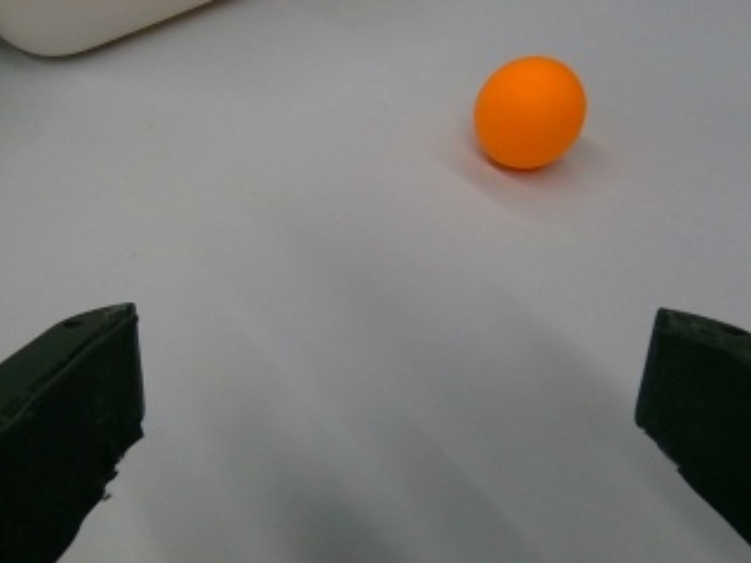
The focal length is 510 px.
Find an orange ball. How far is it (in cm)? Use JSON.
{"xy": [529, 116], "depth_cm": 17.9}
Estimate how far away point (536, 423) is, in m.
0.140
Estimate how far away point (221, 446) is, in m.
0.141
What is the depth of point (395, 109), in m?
0.227
